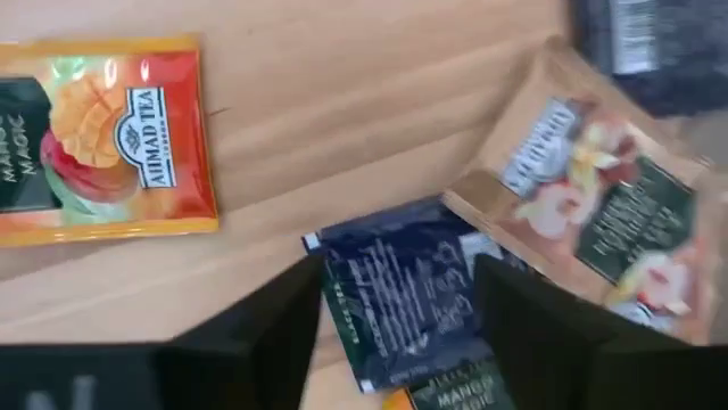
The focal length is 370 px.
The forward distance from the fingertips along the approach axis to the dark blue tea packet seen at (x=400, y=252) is 18 millimeters.
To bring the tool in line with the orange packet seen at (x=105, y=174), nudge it left.
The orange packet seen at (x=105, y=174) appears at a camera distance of 123 millimeters.
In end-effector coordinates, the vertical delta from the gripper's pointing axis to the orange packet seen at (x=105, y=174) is 24 millimeters up.
